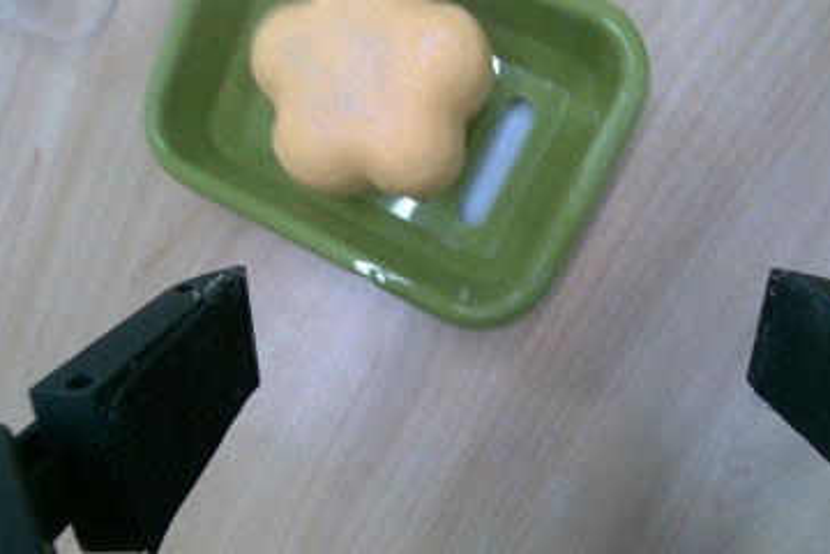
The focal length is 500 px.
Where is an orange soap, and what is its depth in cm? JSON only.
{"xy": [372, 93], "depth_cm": 11.8}
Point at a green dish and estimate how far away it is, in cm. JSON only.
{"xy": [584, 174], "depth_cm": 12.3}
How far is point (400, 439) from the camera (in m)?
0.182
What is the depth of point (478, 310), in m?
0.127
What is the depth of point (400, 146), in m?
0.119
